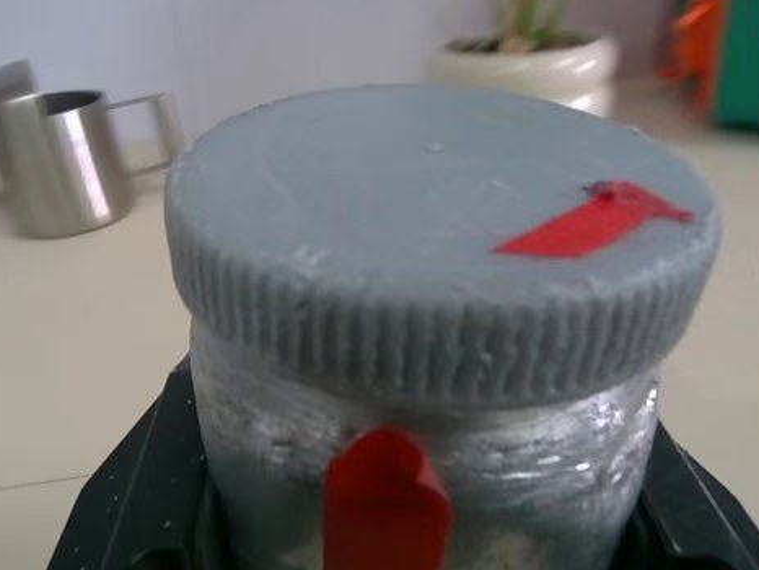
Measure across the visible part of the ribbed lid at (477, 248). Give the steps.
Actual span ≈ 4.7 cm
Endpoints: (166, 225), (708, 266)
Span in pixels = √((708 - 166)² + (266 - 225)²) = 544 px
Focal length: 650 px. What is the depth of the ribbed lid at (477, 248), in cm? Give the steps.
Distance = focal length · actual span / span in pixels = 650 · 4.7 / 544 = 5.6 cm
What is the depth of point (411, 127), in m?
0.068
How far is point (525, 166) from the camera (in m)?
0.062
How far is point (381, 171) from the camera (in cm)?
6.0
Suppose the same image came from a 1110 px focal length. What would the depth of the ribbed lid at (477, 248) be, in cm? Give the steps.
Distance = focal length · actual span / span in pixels = 1110 · 4.7 / 544 = 9.6 cm
